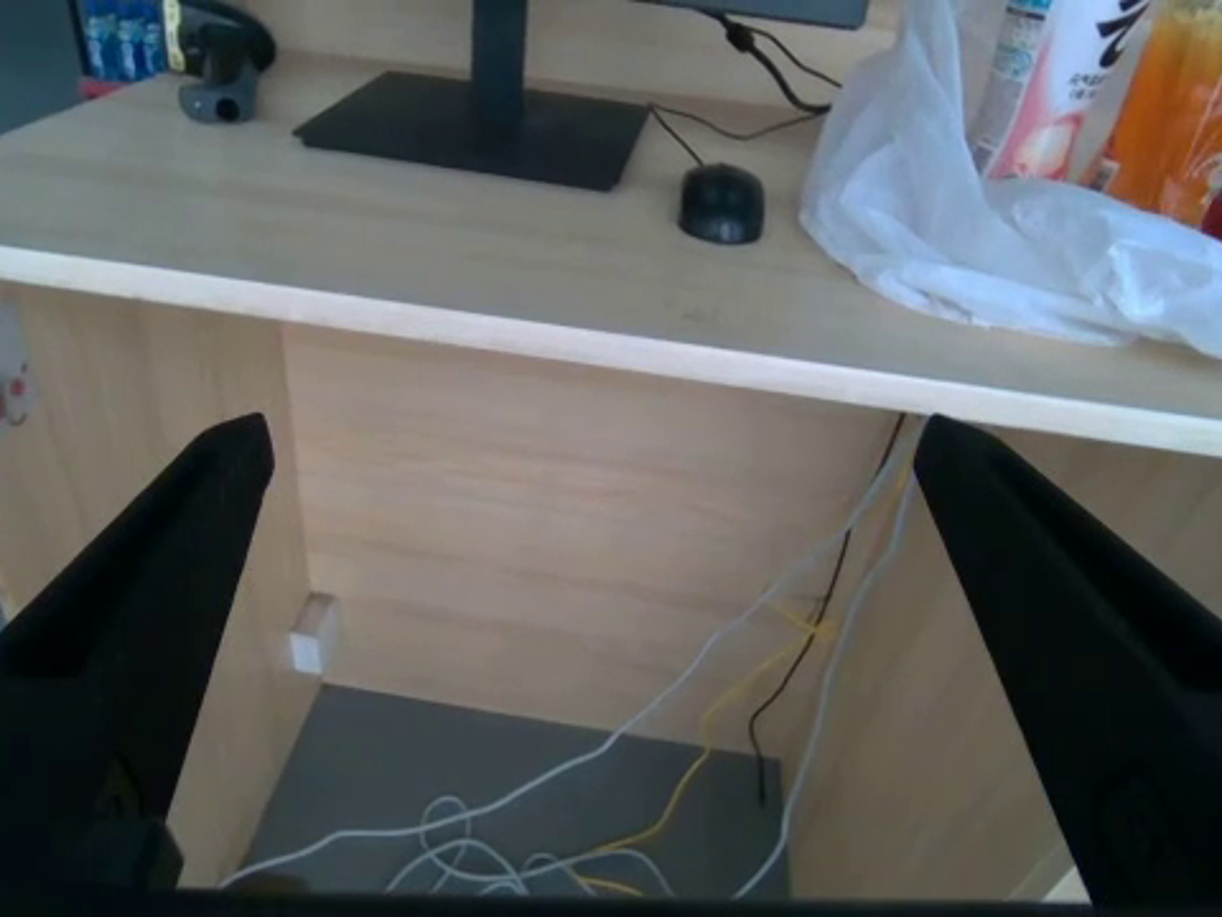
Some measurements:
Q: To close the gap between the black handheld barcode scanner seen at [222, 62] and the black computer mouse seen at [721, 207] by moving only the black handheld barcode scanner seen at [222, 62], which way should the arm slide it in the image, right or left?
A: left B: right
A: B
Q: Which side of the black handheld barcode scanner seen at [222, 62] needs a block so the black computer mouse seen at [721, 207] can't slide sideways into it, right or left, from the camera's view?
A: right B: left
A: A
